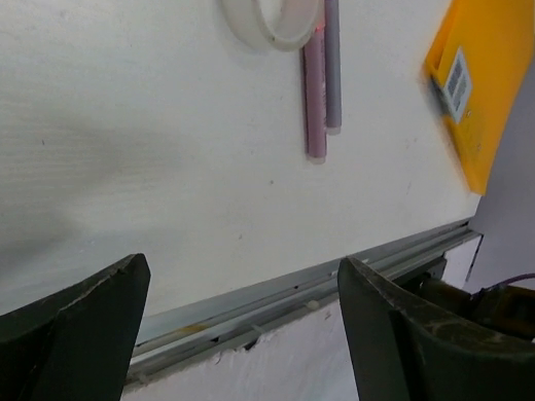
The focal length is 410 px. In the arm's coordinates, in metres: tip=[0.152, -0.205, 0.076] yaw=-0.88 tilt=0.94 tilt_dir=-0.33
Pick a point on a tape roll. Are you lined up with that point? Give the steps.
Tape roll: at (271, 2)
Where the gripper would land if it went straight down: (145, 216)
Gap right in the image ≈ 0.080 m
Gap up in the image ≈ 0.089 m
Image right, in the arm's axes = (cos(yaw), sin(yaw)) = (cos(-0.88), sin(-0.88)) = (0.637, -0.771)
Image up, in the arm's axes = (-sin(yaw), cos(yaw)) = (0.771, 0.637)
Move = gap right × image right + gap up × image up = 0.080 × (0.637, -0.771) + 0.089 × (0.771, 0.637) = (0.120, -0.005) m
New position = tip + move = (0.152, -0.205) + (0.120, -0.005) = (0.272, -0.210) m
Length of the move = √(0.120² + (-0.005)²) = 0.120 m
Lined up (within 0.02 m)? 0.120 ≥ 0.02, so no
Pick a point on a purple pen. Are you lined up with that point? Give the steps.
Purple pen: at (315, 48)
Where the gripper would land if it went straight down: (145, 216)
Gap right in the image ≈ 0.111 m
Gap up in the image ≈ 0.067 m
Image right, in the arm's axes = (cos(yaw), sin(yaw)) = (cos(-0.88), sin(-0.88)) = (0.637, -0.771)
Image up, in the arm's axes = (-sin(yaw), cos(yaw)) = (0.771, 0.637)
Move = gap right × image right + gap up × image up = 0.111 × (0.637, -0.771) + 0.067 × (0.771, 0.637) = (0.122, -0.043) m
New position = tip + move = (0.152, -0.205) + (0.122, -0.043) = (0.274, -0.248) m
Length of the move = √(0.122² + (-0.043)²) = 0.129 m
Lined up (within 0.02 m)? 0.129 ≥ 0.02, so no
